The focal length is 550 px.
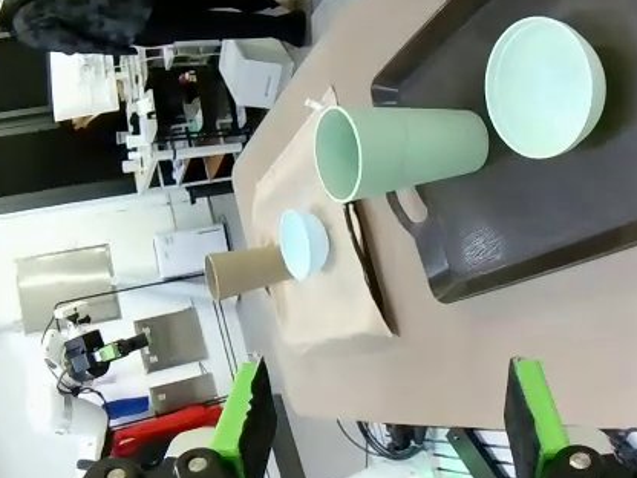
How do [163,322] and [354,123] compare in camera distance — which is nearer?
[354,123]

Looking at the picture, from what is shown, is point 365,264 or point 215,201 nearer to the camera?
point 365,264

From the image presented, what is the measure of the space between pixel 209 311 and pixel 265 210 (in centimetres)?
343.9

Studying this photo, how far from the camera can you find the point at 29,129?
158.52 inches

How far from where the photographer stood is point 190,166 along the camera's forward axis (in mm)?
3697

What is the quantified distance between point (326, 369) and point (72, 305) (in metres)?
3.516

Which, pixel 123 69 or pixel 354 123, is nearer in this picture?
pixel 354 123

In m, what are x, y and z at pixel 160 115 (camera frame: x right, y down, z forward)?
(-0.899, -0.683, 3.008)

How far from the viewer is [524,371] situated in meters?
0.125

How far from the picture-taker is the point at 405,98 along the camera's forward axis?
0.653 meters

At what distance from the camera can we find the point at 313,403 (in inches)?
43.95

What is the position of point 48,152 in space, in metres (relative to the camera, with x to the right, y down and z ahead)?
(-2.160, -0.666, 4.055)

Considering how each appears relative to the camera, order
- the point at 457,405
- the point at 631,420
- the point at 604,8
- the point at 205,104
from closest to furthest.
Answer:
the point at 604,8 < the point at 631,420 < the point at 457,405 < the point at 205,104

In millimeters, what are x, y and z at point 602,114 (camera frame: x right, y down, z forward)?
(233, -103, 412)

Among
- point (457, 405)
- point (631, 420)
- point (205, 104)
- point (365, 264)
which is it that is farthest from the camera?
point (205, 104)

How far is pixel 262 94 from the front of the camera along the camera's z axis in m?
2.914

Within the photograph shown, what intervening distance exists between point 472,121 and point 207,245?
4.032 meters

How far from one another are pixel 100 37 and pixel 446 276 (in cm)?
215.8

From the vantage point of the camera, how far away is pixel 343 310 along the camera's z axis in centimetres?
87.1

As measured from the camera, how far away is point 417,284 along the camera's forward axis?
2.322ft

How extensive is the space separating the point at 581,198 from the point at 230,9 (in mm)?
2423

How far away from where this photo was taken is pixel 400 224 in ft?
2.357

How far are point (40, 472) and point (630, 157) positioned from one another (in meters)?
4.354
